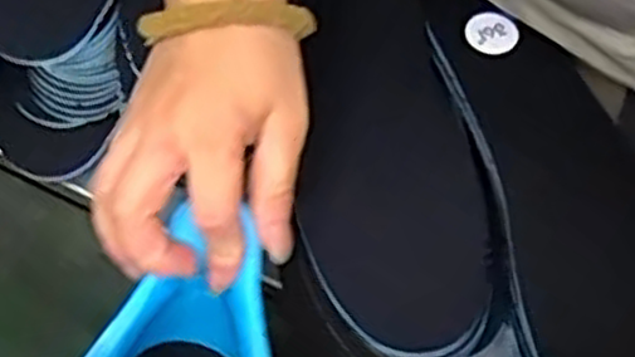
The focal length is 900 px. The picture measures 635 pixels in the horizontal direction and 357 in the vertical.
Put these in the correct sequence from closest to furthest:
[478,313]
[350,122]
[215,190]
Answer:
[215,190] → [478,313] → [350,122]

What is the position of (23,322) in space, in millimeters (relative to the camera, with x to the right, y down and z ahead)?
(-154, 75, 477)

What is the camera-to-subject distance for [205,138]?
1.124 ft

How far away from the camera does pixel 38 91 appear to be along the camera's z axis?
46.5 centimetres

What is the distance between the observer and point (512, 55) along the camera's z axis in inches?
18.04

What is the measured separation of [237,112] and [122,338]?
0.322 ft

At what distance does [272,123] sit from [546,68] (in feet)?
0.556

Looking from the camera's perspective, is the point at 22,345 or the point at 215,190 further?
the point at 22,345

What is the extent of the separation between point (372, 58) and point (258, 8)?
0.129 meters

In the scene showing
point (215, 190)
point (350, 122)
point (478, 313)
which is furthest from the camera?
point (350, 122)

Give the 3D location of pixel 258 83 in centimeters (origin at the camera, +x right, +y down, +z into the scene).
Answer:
(-2.3, -3.7, 34.9)

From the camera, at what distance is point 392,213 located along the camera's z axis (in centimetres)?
43.4

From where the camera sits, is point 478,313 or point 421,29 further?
point 421,29

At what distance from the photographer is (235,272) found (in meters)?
0.367

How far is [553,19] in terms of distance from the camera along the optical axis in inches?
16.82

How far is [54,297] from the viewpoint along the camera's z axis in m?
0.486

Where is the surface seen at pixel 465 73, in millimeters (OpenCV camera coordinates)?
(76, -54, 459)

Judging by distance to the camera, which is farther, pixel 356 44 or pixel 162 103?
pixel 356 44

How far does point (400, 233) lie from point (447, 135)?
5.6cm

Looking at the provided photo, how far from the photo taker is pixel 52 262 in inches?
19.36

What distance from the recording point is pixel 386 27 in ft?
1.555

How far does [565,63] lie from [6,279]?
311 mm

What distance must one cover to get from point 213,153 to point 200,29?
0.050 meters
